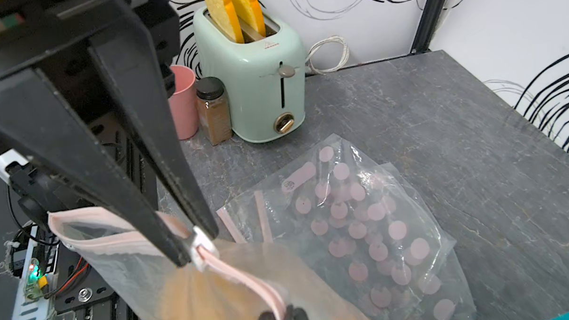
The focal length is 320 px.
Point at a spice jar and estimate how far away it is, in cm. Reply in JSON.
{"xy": [212, 105], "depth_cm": 50.5}
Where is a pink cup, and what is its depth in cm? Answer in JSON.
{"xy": [184, 83], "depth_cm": 53.0}
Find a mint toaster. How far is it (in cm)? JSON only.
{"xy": [259, 68], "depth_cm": 45.6}
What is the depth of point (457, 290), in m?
0.36
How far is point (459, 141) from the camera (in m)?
0.58
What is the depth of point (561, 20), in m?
0.55
